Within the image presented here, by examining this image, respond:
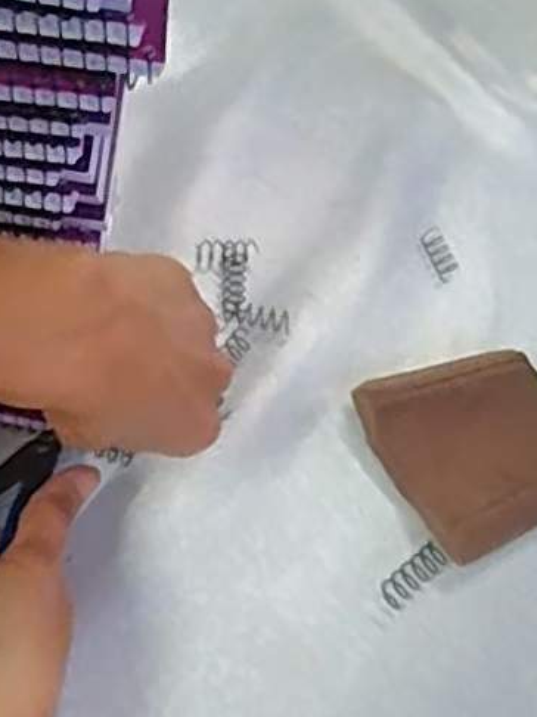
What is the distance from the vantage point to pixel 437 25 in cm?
63.8

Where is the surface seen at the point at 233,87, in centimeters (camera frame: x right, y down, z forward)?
(-2.1, -16.4, 56.6)

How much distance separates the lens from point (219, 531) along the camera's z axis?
1.385ft

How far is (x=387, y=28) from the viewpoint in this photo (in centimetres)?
62.5

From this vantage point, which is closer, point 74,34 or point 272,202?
point 74,34

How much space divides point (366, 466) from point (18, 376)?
8.80 inches

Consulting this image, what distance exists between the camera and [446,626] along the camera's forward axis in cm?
42.0

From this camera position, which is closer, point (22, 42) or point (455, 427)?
point (22, 42)

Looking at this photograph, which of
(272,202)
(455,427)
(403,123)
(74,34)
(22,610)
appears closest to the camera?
(74,34)

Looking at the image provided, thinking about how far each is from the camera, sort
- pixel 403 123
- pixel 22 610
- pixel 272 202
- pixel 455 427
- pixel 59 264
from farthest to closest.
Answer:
1. pixel 403 123
2. pixel 272 202
3. pixel 455 427
4. pixel 22 610
5. pixel 59 264

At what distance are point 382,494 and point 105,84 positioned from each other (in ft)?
0.825

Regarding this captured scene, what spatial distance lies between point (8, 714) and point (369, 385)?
22.9cm

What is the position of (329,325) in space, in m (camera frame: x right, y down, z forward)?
(0.031, -0.017, 0.491)

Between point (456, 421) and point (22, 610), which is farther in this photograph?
point (456, 421)

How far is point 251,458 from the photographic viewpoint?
17.43 inches

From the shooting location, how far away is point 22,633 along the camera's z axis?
31.0 centimetres

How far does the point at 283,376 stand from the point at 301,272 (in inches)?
2.61

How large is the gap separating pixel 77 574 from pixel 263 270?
185mm

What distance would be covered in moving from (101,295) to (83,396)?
30 mm

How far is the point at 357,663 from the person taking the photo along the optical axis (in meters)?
0.406

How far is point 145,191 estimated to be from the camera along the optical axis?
0.500 m

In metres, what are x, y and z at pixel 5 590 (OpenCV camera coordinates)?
(-0.089, 0.078, 0.325)

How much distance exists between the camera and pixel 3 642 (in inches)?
12.11
